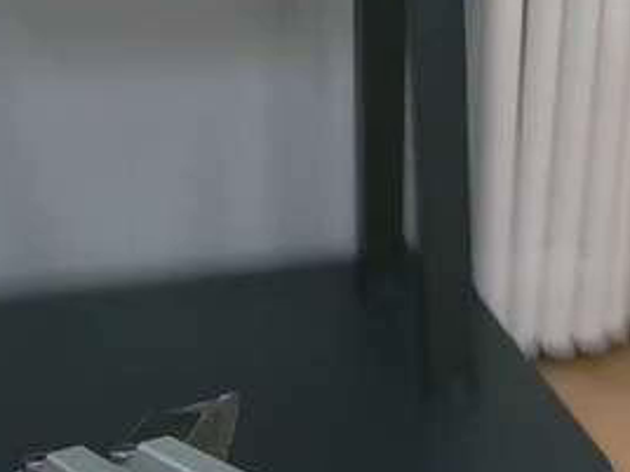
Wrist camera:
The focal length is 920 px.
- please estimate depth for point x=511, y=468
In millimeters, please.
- 630 mm
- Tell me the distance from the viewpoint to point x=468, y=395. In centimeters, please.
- 71.1 cm
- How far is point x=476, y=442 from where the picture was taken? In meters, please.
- 0.657 m
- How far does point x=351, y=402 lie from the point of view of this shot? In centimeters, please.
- 71.0 cm
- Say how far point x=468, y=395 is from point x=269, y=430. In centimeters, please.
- 15.6 cm
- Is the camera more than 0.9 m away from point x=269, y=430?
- No
